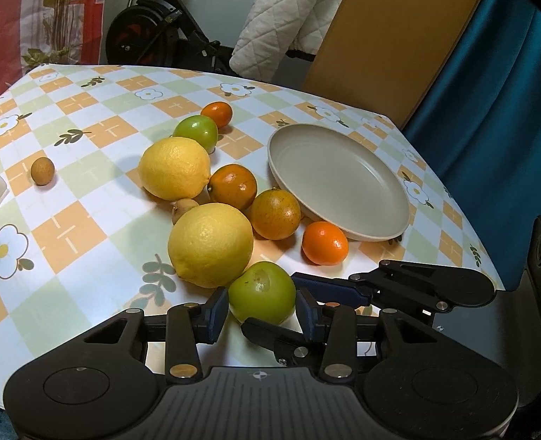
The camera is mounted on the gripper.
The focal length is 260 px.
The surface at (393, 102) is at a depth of 24.9 inches.
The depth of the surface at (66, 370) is 1.8 inches.
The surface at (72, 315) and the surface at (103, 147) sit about 7.4 inches from each other.
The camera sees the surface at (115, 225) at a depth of 7.6 inches.
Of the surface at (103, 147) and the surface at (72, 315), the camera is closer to the surface at (72, 315).
